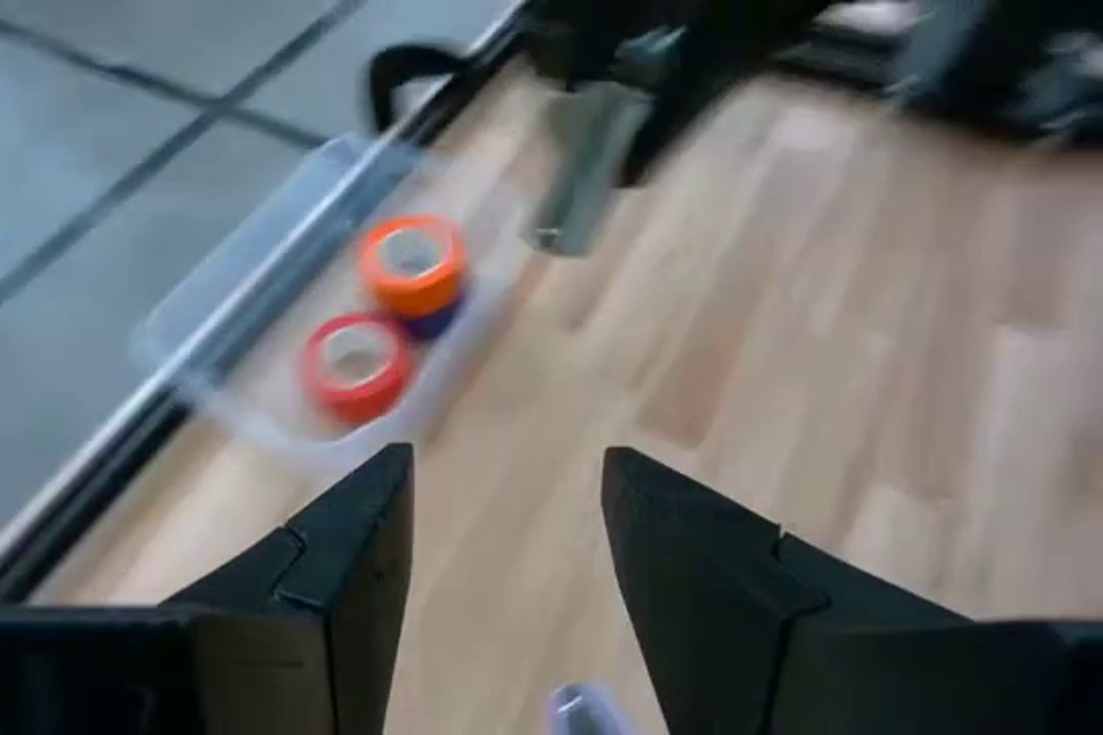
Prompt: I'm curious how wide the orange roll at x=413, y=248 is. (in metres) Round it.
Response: approx. 0.06 metres

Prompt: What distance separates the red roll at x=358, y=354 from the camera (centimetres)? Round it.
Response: approx. 41 centimetres

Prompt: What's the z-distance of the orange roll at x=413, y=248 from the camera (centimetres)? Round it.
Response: approx. 41 centimetres

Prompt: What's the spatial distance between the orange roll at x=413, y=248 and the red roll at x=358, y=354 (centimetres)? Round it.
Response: approx. 7 centimetres

